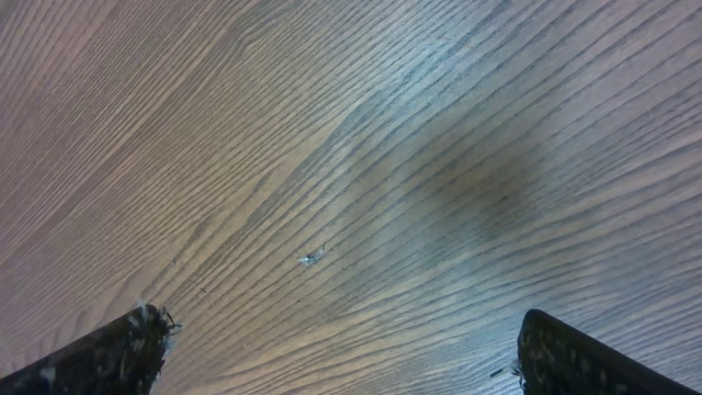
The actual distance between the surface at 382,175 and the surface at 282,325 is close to 15 centimeters.
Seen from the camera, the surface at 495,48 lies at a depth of 21 centimeters.
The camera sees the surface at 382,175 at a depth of 24 centimeters.
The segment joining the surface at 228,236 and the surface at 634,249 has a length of 28 centimeters.
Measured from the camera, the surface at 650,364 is 22 centimeters away.
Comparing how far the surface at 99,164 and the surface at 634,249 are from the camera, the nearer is the surface at 634,249.
